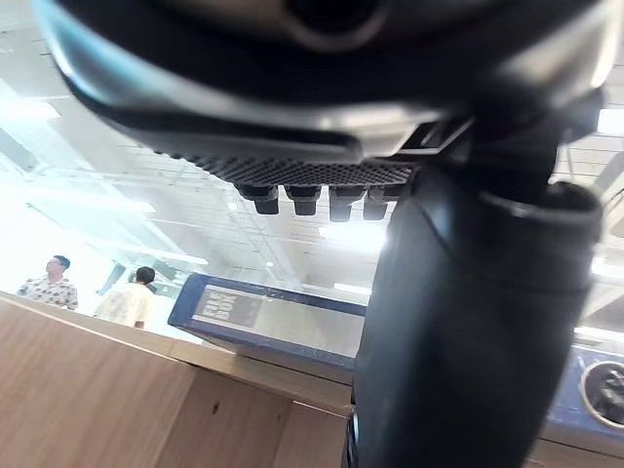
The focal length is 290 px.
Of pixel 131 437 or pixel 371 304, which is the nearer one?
pixel 371 304

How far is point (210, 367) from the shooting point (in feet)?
0.82

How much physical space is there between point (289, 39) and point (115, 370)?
24.9 cm

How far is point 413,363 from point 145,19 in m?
0.06

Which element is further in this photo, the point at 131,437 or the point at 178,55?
the point at 131,437

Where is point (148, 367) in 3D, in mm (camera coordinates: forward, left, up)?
(224, 135, -91)

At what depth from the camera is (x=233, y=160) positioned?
0.06m

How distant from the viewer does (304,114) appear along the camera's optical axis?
44 millimetres

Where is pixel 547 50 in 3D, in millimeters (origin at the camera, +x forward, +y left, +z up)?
(35, -28, 25)

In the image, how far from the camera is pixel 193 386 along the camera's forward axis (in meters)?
0.26

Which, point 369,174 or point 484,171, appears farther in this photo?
point 369,174

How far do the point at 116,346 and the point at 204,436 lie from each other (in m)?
0.14

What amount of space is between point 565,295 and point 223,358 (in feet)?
0.85

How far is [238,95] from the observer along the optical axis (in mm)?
42

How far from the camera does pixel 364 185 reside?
84mm

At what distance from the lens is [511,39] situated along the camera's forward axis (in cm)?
3.5

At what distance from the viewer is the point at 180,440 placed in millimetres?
250

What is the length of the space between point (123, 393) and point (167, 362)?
35 millimetres

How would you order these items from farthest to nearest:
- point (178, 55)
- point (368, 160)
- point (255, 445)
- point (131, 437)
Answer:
1. point (255, 445)
2. point (131, 437)
3. point (368, 160)
4. point (178, 55)

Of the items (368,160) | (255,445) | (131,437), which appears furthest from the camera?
(255,445)

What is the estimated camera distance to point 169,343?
264 millimetres

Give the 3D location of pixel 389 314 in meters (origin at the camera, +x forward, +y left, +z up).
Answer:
(0.056, -0.013, -0.013)

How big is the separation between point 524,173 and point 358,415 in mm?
58
